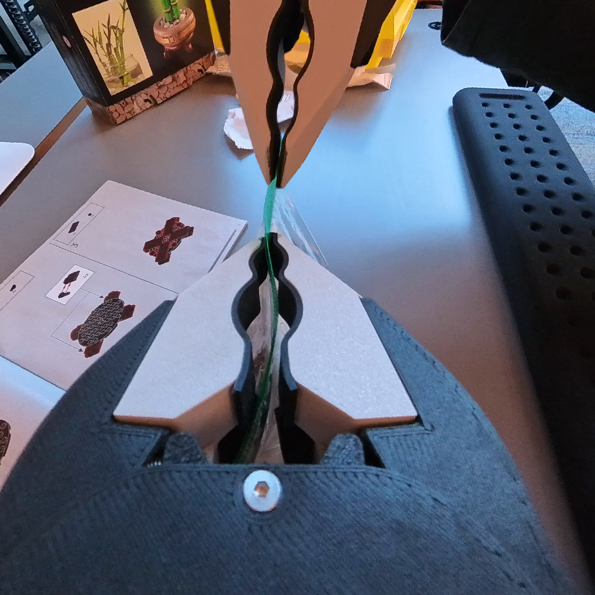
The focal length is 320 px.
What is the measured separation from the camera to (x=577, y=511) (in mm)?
204

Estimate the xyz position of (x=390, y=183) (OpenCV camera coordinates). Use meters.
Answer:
(0.095, -0.123, 0.338)

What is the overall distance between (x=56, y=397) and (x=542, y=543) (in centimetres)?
26.6

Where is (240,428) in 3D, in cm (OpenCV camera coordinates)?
(-3.9, 8.4, 21.4)

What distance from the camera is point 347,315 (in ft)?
0.302

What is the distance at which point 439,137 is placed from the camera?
1.237ft

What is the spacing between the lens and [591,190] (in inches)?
12.17

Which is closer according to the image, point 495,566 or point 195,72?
point 495,566

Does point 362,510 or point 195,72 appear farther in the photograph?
point 195,72

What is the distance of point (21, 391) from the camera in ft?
0.700

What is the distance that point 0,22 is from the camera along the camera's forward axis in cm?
154.8

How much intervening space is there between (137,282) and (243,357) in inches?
9.27

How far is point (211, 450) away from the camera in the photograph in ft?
0.255

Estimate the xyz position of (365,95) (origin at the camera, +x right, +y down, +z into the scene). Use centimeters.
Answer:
(8.9, -27.9, 42.1)

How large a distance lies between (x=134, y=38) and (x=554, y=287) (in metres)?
0.500

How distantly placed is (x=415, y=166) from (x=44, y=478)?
0.387 m

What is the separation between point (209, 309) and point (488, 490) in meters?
0.072

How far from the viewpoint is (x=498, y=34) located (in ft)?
0.692

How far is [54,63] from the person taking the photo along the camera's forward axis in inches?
18.46
